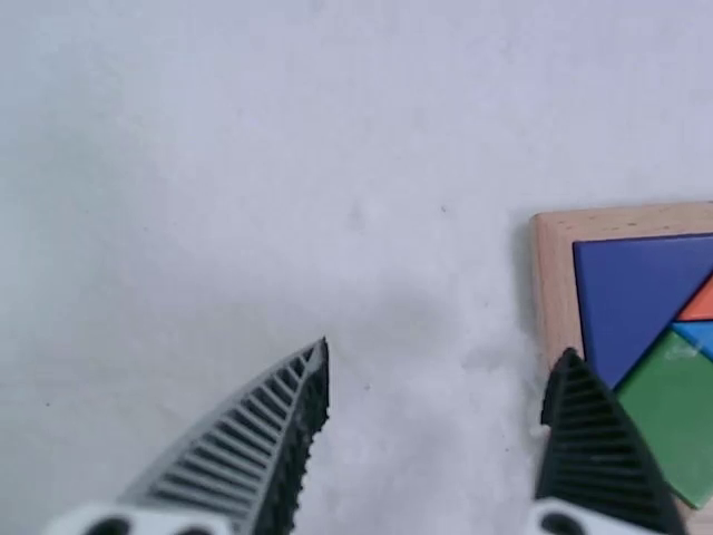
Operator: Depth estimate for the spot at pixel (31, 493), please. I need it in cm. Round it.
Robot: 17 cm
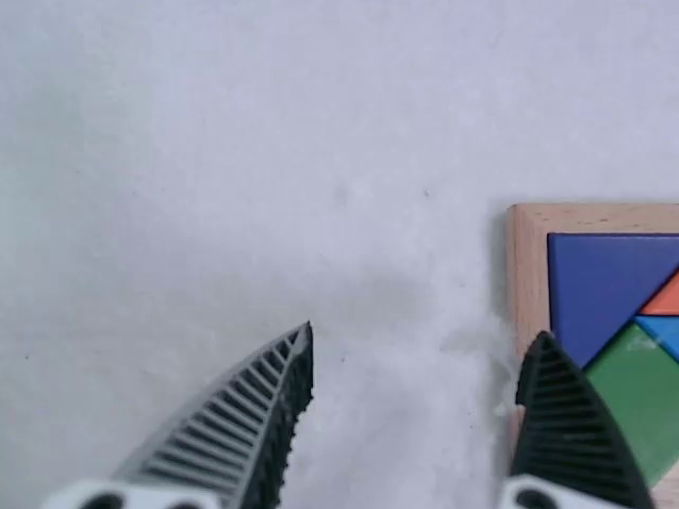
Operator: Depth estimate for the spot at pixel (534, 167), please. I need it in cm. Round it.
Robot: 16 cm
